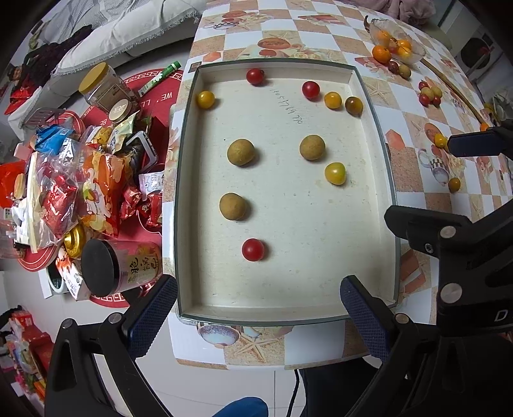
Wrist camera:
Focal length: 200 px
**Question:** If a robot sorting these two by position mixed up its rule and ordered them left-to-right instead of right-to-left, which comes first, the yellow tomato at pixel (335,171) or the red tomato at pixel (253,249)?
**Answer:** the red tomato

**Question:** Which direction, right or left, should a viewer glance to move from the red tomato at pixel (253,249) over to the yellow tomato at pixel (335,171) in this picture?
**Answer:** right

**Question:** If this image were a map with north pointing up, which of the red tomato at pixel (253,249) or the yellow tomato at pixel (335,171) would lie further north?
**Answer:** the yellow tomato

